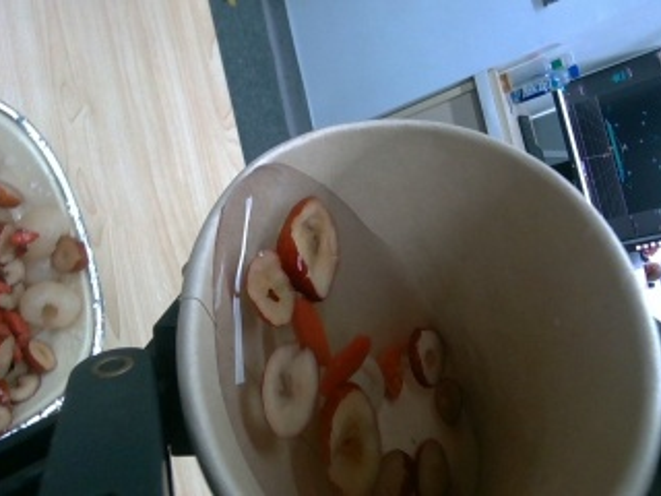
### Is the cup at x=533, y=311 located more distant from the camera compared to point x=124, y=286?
no

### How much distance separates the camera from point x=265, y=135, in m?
approximately 1.541 m

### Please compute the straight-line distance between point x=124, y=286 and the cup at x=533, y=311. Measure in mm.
approximately 337 mm

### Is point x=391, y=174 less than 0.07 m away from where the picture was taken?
no

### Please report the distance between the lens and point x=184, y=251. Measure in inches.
approximately 16.3 in

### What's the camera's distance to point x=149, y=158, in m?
approximately 0.407 m

